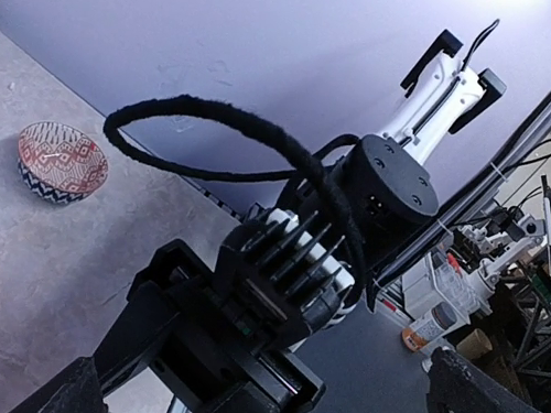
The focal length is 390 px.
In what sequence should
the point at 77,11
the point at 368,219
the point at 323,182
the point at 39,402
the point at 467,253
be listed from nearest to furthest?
the point at 39,402 < the point at 323,182 < the point at 368,219 < the point at 77,11 < the point at 467,253

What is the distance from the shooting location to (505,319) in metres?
3.413

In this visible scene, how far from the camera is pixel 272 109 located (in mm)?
659

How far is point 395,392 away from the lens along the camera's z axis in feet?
1.911

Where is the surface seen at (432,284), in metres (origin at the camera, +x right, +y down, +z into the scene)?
(0.342, 0.172, 0.793)

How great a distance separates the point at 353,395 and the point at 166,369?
424 millimetres

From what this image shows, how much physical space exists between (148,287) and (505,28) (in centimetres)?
68.0

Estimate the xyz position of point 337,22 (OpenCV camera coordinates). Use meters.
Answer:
(0.103, -0.297, 0.579)

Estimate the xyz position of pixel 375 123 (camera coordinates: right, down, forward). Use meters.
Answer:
(0.174, -0.142, 0.652)

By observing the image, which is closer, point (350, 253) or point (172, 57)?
point (350, 253)

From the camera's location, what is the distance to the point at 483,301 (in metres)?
1.085

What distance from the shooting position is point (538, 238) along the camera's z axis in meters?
0.741

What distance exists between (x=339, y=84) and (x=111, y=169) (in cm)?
39.0

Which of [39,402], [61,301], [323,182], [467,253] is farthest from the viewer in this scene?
[467,253]

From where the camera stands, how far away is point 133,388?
0.327 metres

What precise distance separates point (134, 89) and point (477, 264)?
3.918 ft

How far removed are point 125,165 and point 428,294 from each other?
2.152ft

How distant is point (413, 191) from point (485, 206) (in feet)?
1.858

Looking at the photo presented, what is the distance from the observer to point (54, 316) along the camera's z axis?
0.321m

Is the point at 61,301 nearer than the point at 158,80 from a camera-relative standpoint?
Yes

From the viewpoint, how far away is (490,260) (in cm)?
119.6

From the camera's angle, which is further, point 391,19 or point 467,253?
point 467,253

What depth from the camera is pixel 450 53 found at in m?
0.342
